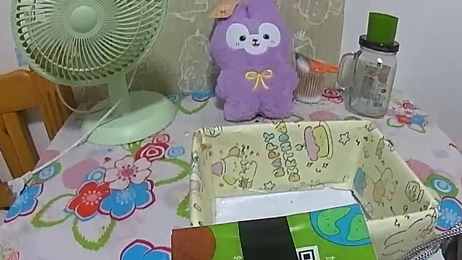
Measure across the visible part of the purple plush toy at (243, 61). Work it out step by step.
True size ≈ 12.9 cm
Edge pixels: (216, 66), (291, 54)
Apparent size = √((291 - 216)² + (66 - 54)²) = 76 px
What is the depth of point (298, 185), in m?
0.379
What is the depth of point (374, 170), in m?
0.339
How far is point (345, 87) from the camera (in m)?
0.583
